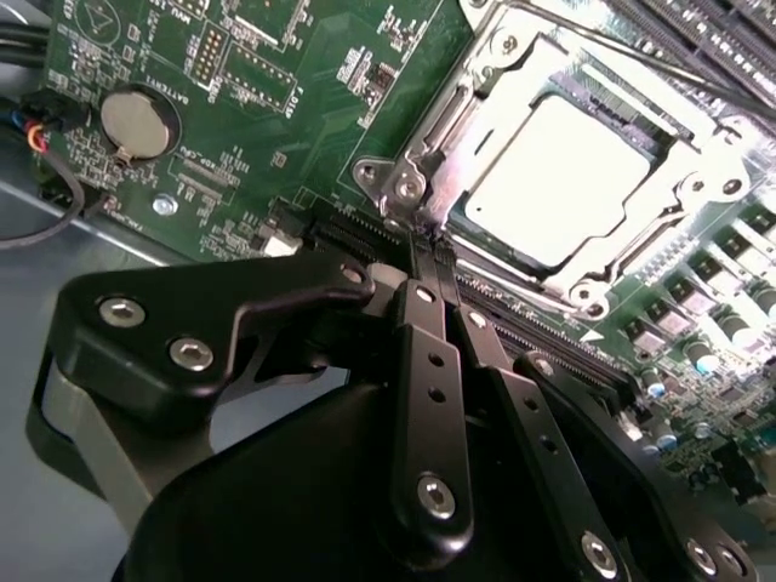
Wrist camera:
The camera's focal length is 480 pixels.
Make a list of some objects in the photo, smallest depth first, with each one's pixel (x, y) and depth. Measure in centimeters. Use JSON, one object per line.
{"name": "silver screw", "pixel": [438, 500], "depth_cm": 6.3}
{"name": "silver screw", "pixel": [595, 551], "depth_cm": 6.5}
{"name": "silver screw", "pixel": [192, 354], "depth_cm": 7.1}
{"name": "silver screw", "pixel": [115, 312], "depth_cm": 7.1}
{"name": "silver screw", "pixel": [696, 553], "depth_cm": 7.7}
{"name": "silver screw", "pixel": [726, 554], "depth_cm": 8.0}
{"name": "silver screw", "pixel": [543, 365], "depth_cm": 11.7}
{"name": "black cable", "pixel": [17, 33], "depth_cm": 14.4}
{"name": "black cable", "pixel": [78, 194], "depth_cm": 14.5}
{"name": "silver screw", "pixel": [164, 204], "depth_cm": 15.9}
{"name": "cylindrical capacitor", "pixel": [765, 298], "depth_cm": 16.0}
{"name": "cylindrical capacitor", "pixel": [741, 334], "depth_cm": 16.3}
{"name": "cylindrical capacitor", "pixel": [700, 354], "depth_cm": 17.2}
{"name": "cylindrical capacitor", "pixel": [652, 383], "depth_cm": 18.0}
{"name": "cylindrical capacitor", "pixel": [663, 435], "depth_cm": 19.5}

